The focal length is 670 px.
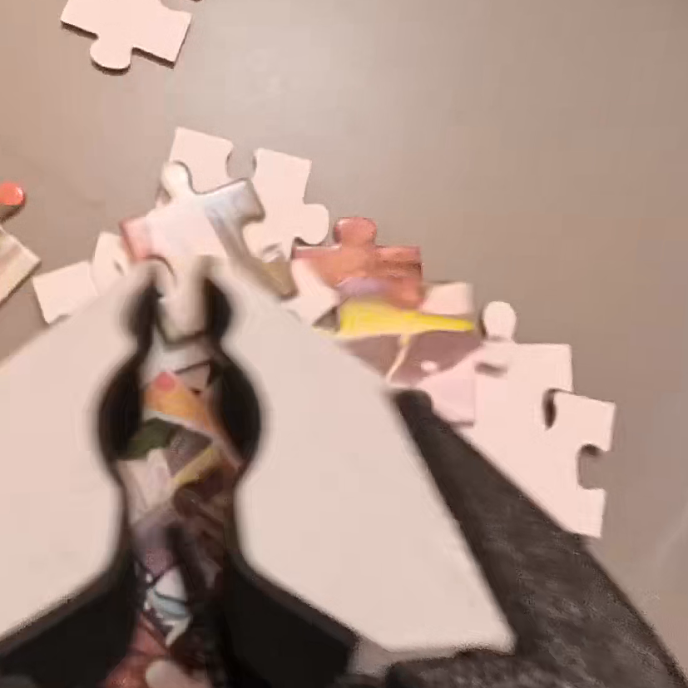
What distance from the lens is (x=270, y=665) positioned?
7.5 cm

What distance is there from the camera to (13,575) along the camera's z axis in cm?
6.4

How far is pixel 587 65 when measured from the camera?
192 millimetres

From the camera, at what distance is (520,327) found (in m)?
0.18

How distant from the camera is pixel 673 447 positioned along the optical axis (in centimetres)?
18.2

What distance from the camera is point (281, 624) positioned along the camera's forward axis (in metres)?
0.07

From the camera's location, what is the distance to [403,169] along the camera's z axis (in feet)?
0.57
